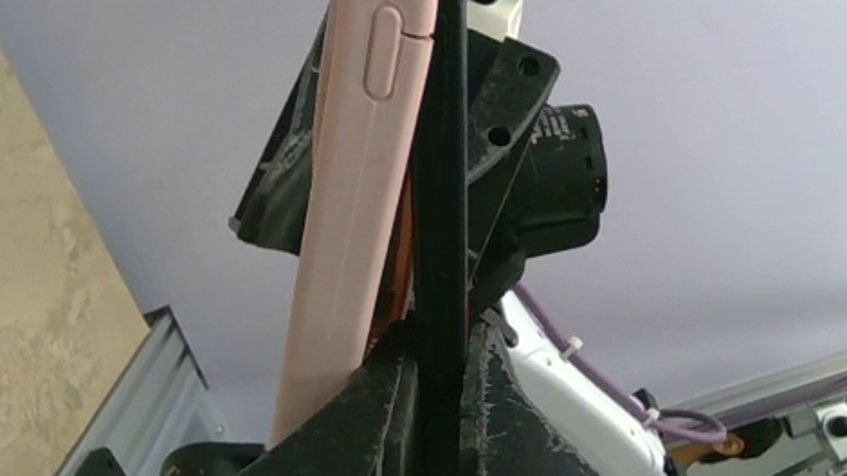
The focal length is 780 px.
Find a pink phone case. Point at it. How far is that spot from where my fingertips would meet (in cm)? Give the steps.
Where the fingertips would meet: at (445, 338), depth ≈ 14.8 cm
Pink phone case: at (366, 49), depth ≈ 10.0 cm
Forward = object depth - fingertip depth = 10.0 - 14.8 = -4.8 cm
Right of the fingertips ≈ -0.8 cm
Down from the fingertips ≈ -4.5 cm
Total distance = √(forward² + right² + down²) = √((-4.8)² + (-0.8)² + (-4.5)²) = 6.6 cm
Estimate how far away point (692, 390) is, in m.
0.855
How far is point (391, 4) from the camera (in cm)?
9.8
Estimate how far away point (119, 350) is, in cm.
68.3
